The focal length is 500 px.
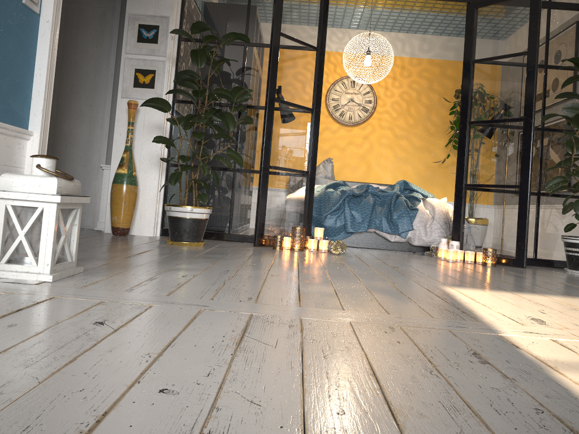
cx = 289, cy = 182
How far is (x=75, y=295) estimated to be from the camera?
1.65 meters

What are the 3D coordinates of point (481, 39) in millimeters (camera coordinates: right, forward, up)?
(1695, 4418, 1264)

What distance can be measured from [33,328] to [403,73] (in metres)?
6.65

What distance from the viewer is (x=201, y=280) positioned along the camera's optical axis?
217 centimetres

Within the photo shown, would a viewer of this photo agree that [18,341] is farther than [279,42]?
No

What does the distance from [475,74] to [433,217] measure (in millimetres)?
1408

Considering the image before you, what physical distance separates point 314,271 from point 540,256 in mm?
2638

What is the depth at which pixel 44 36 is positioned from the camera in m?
2.28

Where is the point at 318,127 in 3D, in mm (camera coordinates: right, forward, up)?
(255, 4470, 490)

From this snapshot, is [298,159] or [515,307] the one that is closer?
[515,307]

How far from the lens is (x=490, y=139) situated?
14.0 ft

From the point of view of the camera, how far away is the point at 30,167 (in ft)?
7.40

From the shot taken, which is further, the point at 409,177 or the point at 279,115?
the point at 409,177

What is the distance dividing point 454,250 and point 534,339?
8.62 feet

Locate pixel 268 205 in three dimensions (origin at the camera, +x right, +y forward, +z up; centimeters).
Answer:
(-17, 409, -19)

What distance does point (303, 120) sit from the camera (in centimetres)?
435

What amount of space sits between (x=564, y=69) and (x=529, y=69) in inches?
25.9

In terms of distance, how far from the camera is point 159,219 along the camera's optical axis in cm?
442

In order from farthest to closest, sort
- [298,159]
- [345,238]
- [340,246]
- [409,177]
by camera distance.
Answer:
[409,177] > [345,238] > [298,159] > [340,246]

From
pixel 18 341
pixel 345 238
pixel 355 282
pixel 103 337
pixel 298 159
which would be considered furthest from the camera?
pixel 345 238

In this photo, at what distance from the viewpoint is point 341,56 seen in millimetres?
7207

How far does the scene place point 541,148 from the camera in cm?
445

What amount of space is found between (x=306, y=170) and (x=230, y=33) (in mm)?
1311
